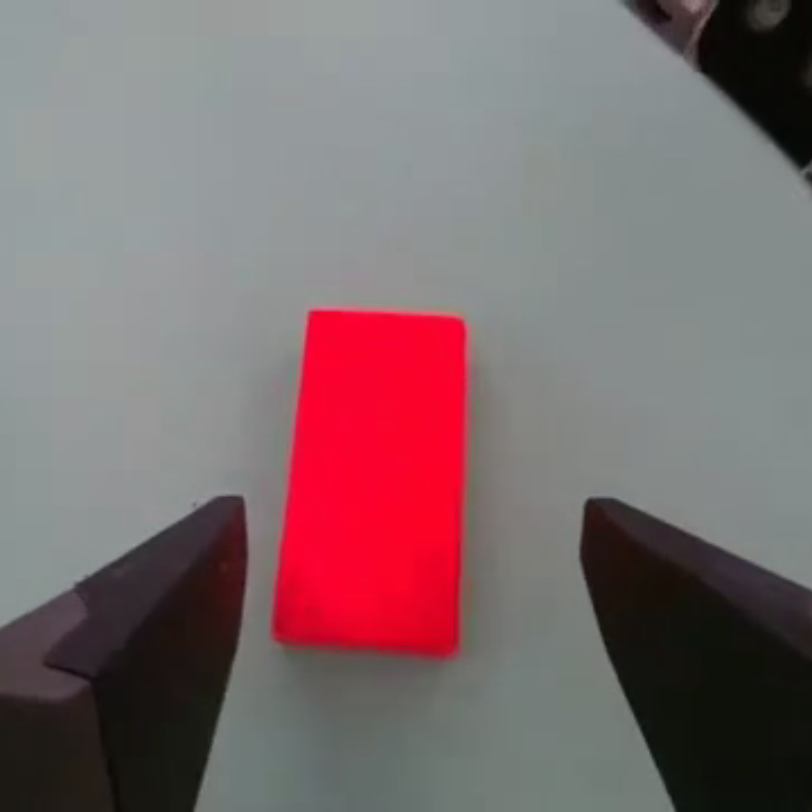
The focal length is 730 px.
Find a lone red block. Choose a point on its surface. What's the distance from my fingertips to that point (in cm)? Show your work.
Where the fingertips would meet: at (413, 541), depth ≈ 11.0 cm
Lone red block: at (375, 479), depth ≈ 13.2 cm
Ahead = object depth − fingertip depth = 13.2 − 11.0 = 2.2 cm
Right of the fingertips ≈ -0.5 cm
Down from the fingertips ≈ -0.7 cm
Total distance = √(ahead² + right² + down²) = √(2.2² + (-0.5)² + (-0.7)²) = 2.4 cm
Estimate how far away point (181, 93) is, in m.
0.188
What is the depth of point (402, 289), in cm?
16.2
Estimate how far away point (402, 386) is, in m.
0.139
